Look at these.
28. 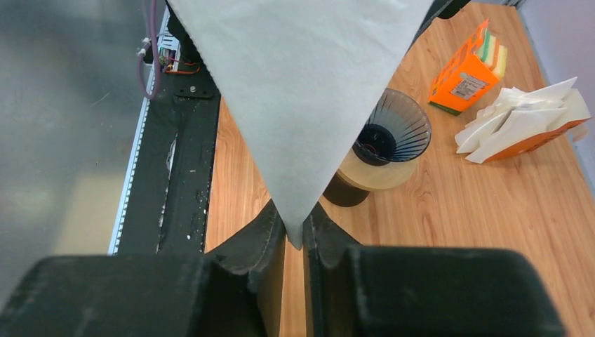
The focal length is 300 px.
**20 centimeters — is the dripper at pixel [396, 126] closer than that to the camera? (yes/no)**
No

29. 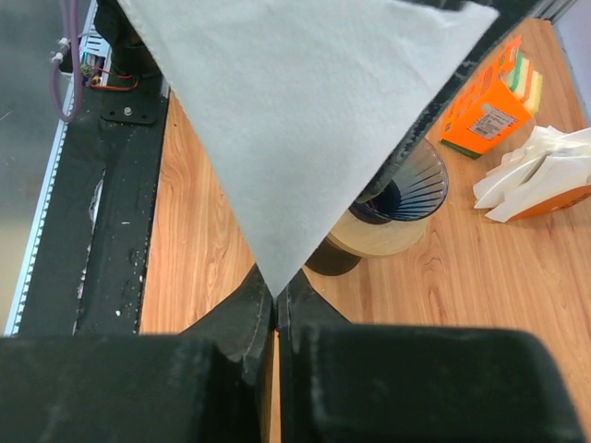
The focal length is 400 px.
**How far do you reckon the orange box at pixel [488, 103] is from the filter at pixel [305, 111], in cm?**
About 52.6 centimeters

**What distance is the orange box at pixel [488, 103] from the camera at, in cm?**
About 52.9 centimeters

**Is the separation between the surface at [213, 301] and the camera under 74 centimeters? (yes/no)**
Yes

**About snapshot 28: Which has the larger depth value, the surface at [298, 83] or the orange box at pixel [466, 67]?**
The orange box at pixel [466, 67]

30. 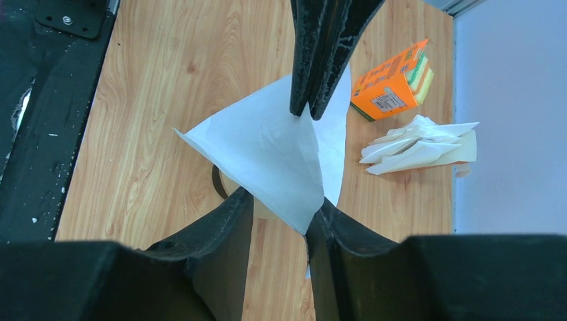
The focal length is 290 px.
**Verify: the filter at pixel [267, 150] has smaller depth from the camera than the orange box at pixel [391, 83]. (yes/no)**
Yes

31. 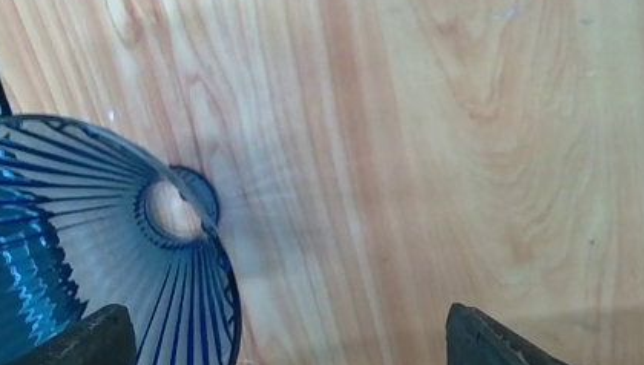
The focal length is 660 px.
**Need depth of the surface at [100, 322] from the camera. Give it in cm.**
About 12.6 centimeters

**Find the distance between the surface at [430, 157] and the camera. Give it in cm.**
About 22.0 centimeters

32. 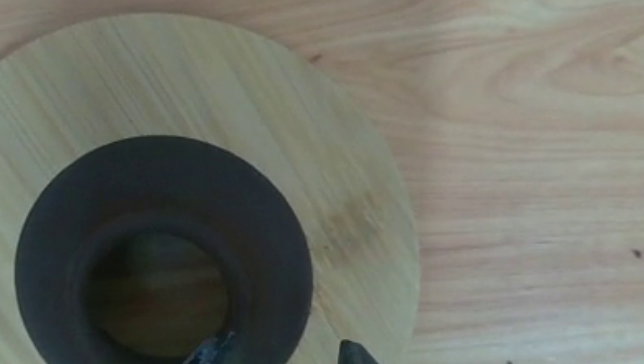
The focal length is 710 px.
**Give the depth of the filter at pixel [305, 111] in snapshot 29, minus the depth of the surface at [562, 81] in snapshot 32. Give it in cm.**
-9.3 centimeters

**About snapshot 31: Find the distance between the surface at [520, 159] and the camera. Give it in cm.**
About 21.5 centimeters

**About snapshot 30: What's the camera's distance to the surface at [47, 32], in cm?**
About 37.2 centimeters

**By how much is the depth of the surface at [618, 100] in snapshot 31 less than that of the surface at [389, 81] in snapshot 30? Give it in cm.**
25.8 centimeters

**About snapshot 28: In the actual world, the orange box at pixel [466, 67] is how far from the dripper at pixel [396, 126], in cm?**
About 23.7 centimeters

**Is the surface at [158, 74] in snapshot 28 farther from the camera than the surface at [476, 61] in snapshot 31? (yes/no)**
Yes

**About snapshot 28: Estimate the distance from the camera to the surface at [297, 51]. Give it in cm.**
About 8.9 centimeters

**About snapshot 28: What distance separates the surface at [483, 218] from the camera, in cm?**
About 52.2 centimeters

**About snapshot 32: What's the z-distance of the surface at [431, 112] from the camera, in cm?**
About 17.7 centimeters

